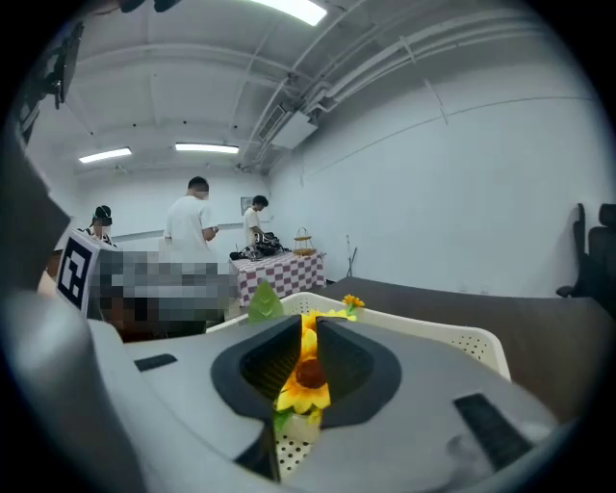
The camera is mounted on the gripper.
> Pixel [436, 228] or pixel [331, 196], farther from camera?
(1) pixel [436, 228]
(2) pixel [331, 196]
(2)
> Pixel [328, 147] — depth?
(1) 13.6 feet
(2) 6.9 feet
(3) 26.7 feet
(2)
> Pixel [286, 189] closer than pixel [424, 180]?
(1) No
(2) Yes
(1)
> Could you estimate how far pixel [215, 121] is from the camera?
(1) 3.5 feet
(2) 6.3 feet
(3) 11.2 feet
(2)
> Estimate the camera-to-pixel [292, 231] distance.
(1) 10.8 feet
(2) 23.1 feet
(1)
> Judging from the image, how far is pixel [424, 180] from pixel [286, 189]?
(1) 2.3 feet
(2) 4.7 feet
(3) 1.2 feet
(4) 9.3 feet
(4)
